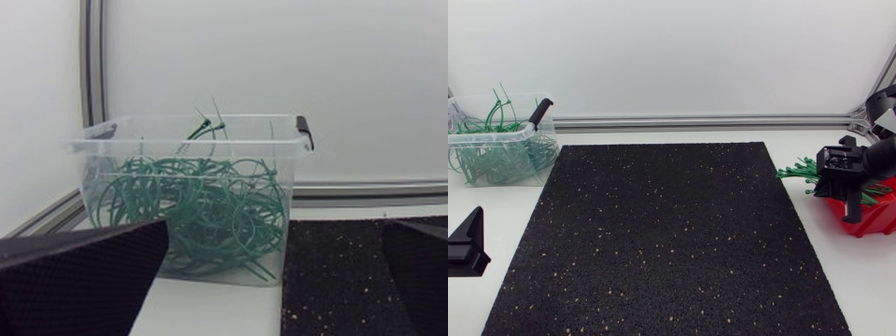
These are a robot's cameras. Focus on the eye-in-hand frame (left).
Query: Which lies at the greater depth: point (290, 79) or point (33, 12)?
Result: point (290, 79)
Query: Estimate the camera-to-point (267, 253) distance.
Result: 0.366 m
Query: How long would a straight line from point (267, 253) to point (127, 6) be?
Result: 0.526 m
